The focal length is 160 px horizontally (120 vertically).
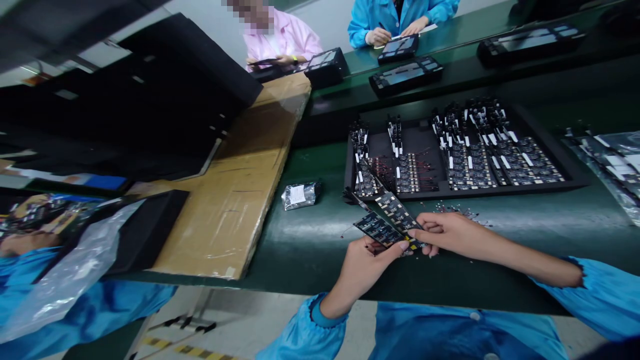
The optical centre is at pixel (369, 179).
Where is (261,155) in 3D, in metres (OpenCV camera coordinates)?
(-0.382, -0.111, 0.552)

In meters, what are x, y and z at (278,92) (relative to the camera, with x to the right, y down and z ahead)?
(-0.470, -0.592, 0.803)

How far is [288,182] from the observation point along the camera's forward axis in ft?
1.55

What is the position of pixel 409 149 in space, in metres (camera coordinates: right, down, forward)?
(0.100, -0.100, 0.398)

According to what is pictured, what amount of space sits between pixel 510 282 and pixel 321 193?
439 mm

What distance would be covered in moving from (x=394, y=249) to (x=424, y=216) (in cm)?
8.9

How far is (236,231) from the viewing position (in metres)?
0.42

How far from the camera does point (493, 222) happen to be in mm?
290

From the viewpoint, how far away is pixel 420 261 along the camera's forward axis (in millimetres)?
286

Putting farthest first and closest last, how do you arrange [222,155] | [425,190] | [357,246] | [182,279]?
[222,155]
[182,279]
[425,190]
[357,246]

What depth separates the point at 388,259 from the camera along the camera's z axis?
9.78 inches

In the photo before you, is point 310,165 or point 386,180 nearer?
point 386,180

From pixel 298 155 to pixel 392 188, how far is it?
0.38 m

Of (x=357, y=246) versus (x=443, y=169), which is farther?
(x=443, y=169)

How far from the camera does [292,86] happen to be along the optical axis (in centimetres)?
79.2

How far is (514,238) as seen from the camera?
0.27 meters

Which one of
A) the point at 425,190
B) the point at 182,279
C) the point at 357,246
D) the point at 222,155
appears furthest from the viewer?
the point at 222,155

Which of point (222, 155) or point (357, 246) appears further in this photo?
point (222, 155)

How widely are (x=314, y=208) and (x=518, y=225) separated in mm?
430

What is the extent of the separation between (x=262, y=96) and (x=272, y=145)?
1.746 feet

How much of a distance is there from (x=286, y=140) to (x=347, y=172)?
1.110 ft

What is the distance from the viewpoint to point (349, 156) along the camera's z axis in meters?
0.41

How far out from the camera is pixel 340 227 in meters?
0.36
